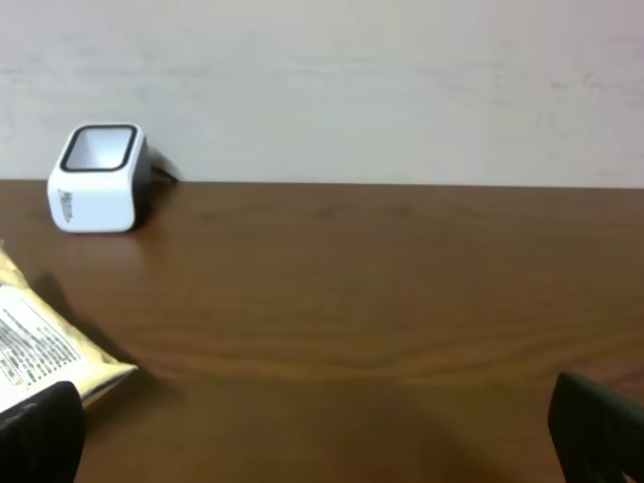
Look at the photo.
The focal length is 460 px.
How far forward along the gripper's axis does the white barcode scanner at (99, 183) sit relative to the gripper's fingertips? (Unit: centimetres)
around 38.1 cm
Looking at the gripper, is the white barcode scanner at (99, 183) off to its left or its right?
left
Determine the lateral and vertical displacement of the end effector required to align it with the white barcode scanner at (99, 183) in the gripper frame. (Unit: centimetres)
left by 21.4 cm and down by 5.8 cm
